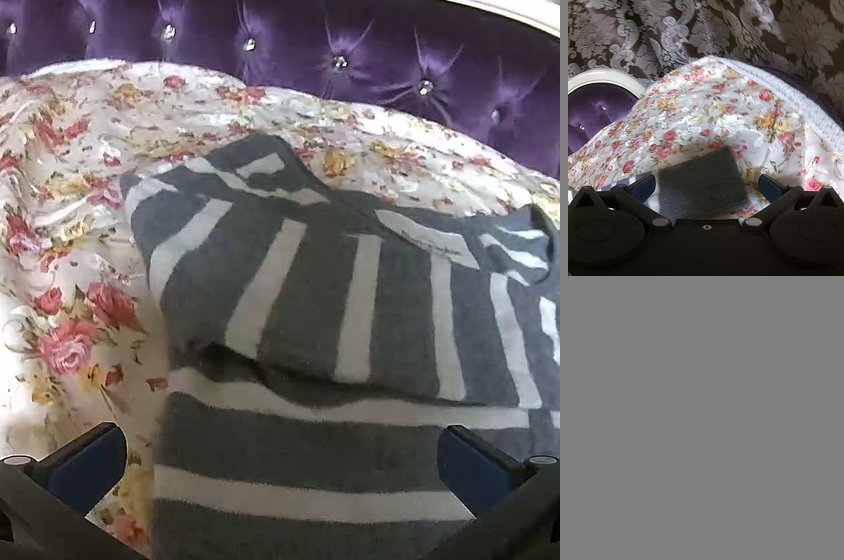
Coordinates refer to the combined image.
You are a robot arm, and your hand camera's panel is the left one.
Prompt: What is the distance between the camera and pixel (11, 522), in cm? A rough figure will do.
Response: about 7 cm

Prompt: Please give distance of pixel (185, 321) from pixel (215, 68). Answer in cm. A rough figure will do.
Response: about 41 cm

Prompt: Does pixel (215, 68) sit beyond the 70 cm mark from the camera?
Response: nope

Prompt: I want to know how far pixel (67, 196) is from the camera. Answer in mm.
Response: about 281 mm

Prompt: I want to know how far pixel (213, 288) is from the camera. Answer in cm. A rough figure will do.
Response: about 20 cm

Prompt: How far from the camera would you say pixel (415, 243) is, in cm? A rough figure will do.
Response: about 30 cm

